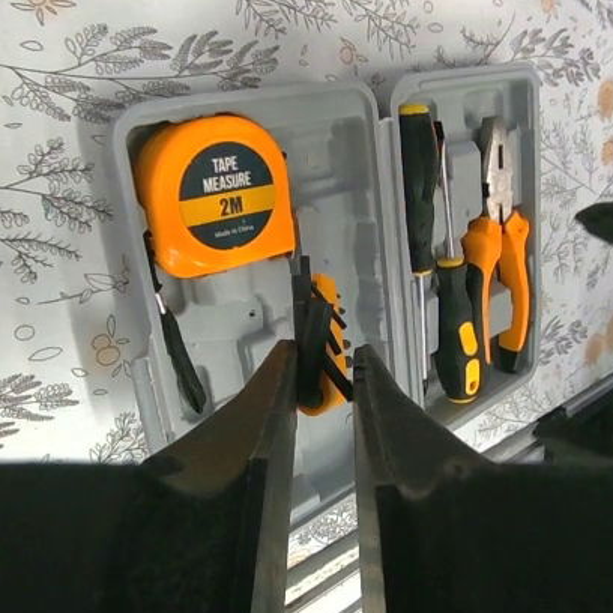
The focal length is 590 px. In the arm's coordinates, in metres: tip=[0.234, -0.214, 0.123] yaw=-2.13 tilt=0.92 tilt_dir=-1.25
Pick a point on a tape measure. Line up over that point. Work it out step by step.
Tape measure: at (209, 175)
Going straight down, the gripper lands at: (164, 289)
Error right in the picture ≈ 0.015 m
Error up in the picture ≈ 0.041 m
Picture right, in the arm's axes = (cos(yaw), sin(yaw)) = (cos(-2.13), sin(-2.13)) = (-0.531, -0.848)
Picture up, in the arm's axes = (-sin(yaw), cos(yaw)) = (0.848, -0.531)
Move = error right × picture right + error up × picture up = 0.015 × (-0.531, -0.848) + 0.041 × (0.848, -0.531) = (0.027, -0.034) m
New position = tip + move = (0.234, -0.214) + (0.027, -0.034) = (0.261, -0.248) m
Distance to move = √(0.027² + (-0.034)²) = 0.043 m
Lined up already (within 0.02 m)? 0.043 ≥ 0.02, so no
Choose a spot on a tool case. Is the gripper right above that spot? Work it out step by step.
Tool case: at (343, 154)
Going straight down, the gripper lands at: (164, 289)
Error right in the picture ≈ 0.093 m
Error up in the picture ≈ 0.050 m
Picture right, in the arm's axes = (cos(yaw), sin(yaw)) = (cos(-2.13), sin(-2.13)) = (-0.531, -0.848)
Picture up, in the arm's axes = (-sin(yaw), cos(yaw)) = (0.848, -0.531)
Move = error right × picture right + error up × picture up = 0.093 × (-0.531, -0.848) + 0.050 × (0.848, -0.531) = (-0.007, -0.105) m
New position = tip + move = (0.234, -0.214) + (-0.007, -0.105) = (0.227, -0.319) m
Distance to move = √((-0.007)² + (-0.105)²) = 0.105 m
Lined up (within 0.02 m)? 0.105 ≥ 0.02, so no
